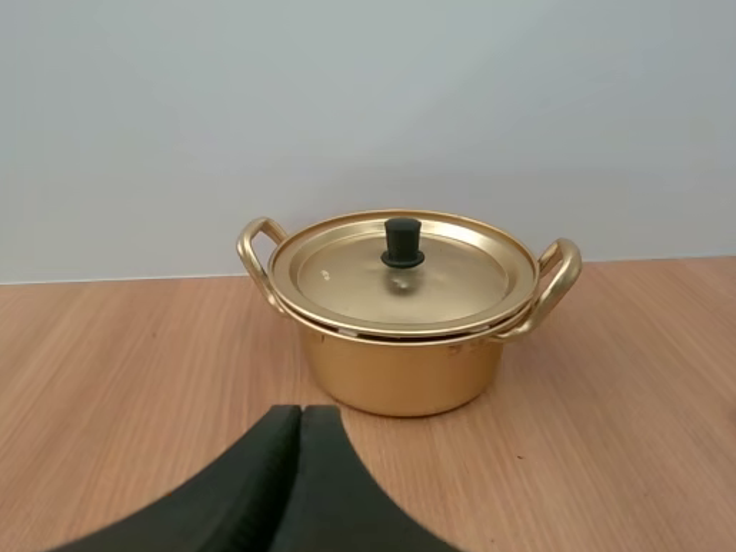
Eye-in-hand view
Is the point at (718, 422) nearer to the camera than the point at (73, 183), or the other way round?

Closer: the point at (718, 422)

What is the depth value of the point at (69, 268)? Roughly is fine.

Depth: 49 centimeters.

From where this photo was taken, how far away is the point at (225, 232)? Roughly is fine.

Roughly 48 centimeters.

Seen from the camera, which is farther off, the point at (499, 223) or the point at (112, 454)?

I think the point at (499, 223).

depth of the point at (693, 40)
Roughly is fine.

43 centimeters or so.

